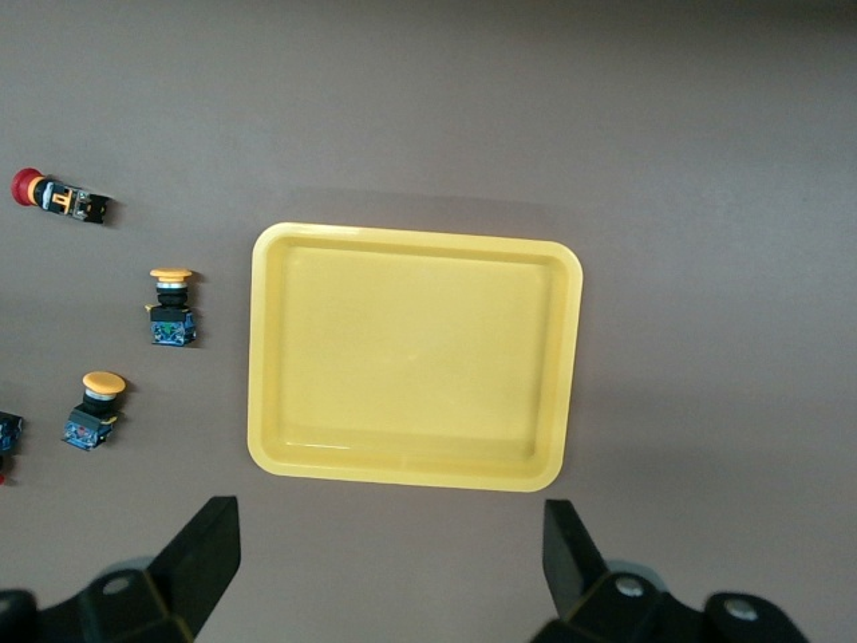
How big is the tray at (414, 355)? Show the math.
True size: about 33.5 cm
Opposite edges: (250, 347), (573, 368)
Size in the image = sqrt((573 - 250)^2 + (368 - 347)^2) = 324 px
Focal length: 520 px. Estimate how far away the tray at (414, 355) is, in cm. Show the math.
Depth = focal length * true size / size in the image = 520 * 33.5 / 324 = 53.8 cm
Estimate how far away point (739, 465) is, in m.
0.573
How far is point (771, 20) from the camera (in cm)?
51.8
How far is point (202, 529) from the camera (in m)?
0.127
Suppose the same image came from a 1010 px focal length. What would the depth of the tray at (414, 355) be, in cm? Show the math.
Depth = focal length * true size / size in the image = 1010 * 33.5 / 324 = 104.4 cm
